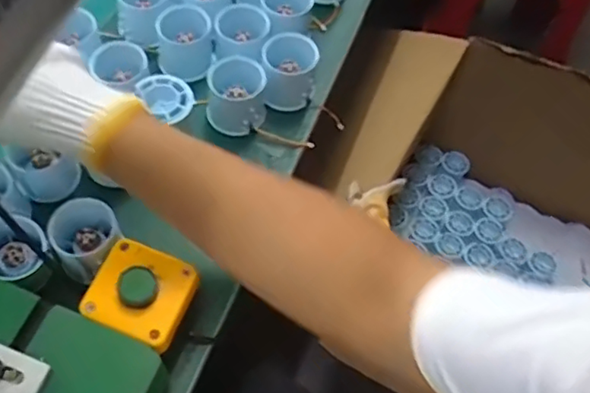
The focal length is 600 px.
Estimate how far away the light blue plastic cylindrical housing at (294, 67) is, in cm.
57.2
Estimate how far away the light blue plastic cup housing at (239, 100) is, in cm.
55.7
